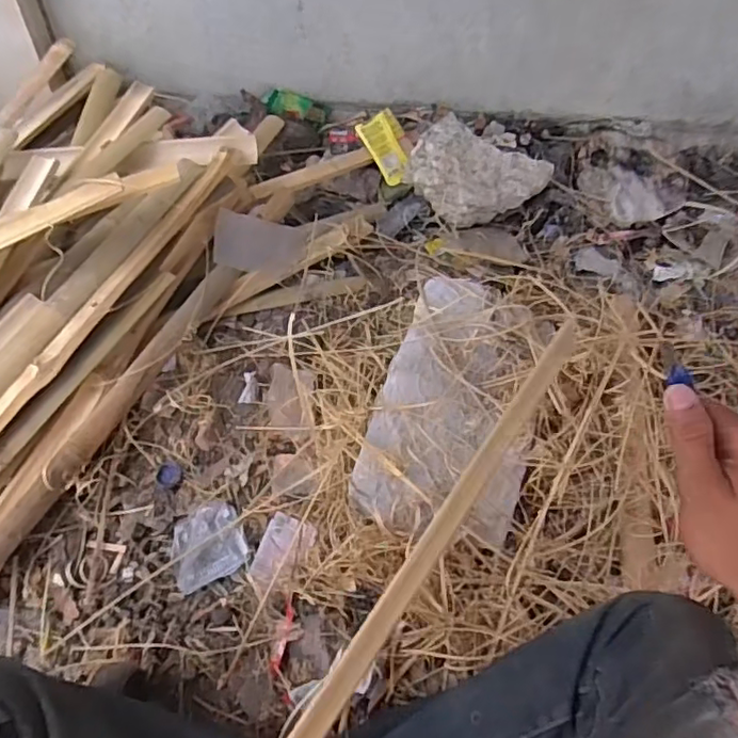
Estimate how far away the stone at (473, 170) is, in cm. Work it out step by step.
Edge pixels: (420, 136), (537, 194)
Physical span ≈ 22.7 cm
Span in the image = √((537 − 420)² + (194 − 136)²) = 131 px
Focal length ≈ 610 px
Depth = focal length × physical span ÷ span in the image = 610 × 22.7 ÷ 131 = 105.7 cm
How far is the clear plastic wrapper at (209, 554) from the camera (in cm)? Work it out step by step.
Edge pixels: (172, 558), (241, 525)
Physical span ≈ 9.3 cm
Span in the image = √((241 − 172)² + (558 − 525)²) = 76 px
Depth = focal length × physical span ÷ span in the image = 610 × 9.3 ÷ 76 = 74.6 cm
